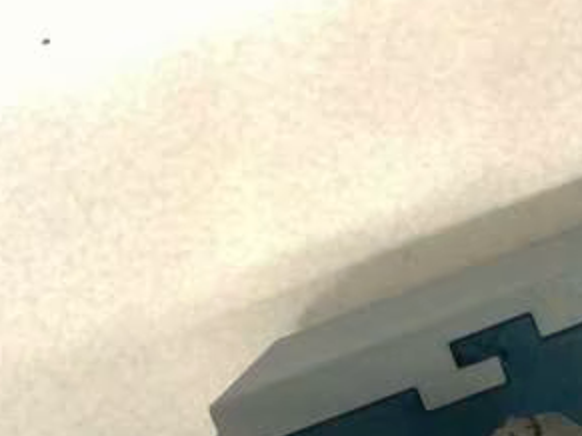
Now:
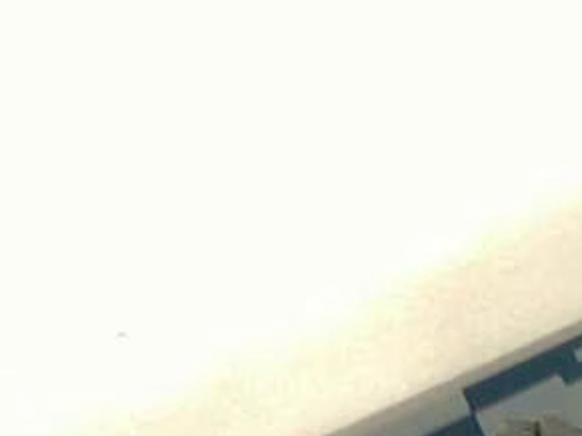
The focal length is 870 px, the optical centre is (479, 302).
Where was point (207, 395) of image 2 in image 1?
[198, 160]
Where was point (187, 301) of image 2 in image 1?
out of view
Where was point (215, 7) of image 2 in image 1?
out of view
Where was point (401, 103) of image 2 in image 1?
out of view
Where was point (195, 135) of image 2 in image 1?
out of view
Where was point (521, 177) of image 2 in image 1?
out of view
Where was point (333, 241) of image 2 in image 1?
out of view
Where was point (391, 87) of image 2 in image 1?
out of view
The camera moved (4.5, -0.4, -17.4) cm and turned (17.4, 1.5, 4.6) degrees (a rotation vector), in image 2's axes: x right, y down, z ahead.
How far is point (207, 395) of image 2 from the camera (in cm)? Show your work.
In image 1: (198, 160)
Lens distortion: small
Corrected for the turn = (198, 160) rotated by (-17.4, -1.5, -4.6) degrees = (172, 450)
Shift in y = 450 - 395 = 55 px
Pixels from centre = 450 - 302 = 148 px
Depth = (focal length * move down - pixels from centre * move ahead) / shift = (870 * (-0.4) - 148 * (-17.4)) / 55 = (-348 - (-2575.2)) / 55 = 2227.2 / 55 = 40.5 cm
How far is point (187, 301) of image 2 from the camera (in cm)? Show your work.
In image 1: out of view, so can't triangulate
Estimated depth: about 42.1 cm
